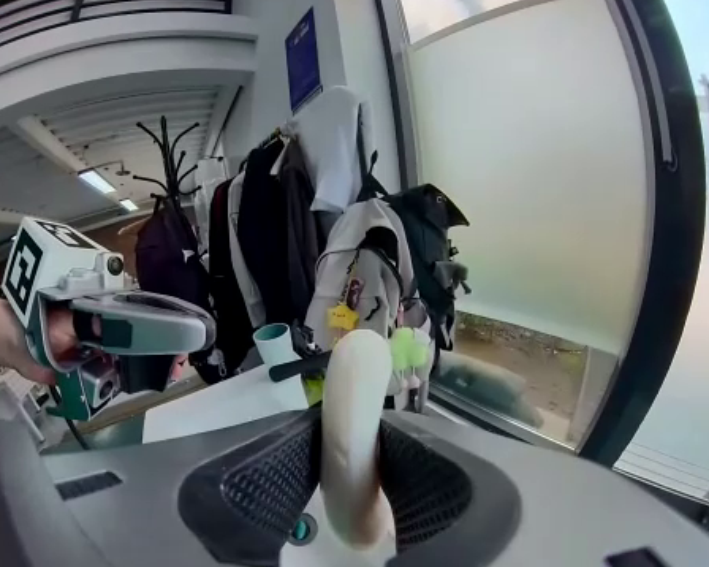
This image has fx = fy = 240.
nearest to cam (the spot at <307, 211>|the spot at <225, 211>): The spot at <307, 211>
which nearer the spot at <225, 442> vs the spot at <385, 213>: The spot at <225, 442>
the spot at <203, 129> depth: 2.568 meters
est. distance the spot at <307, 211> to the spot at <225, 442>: 0.813 meters
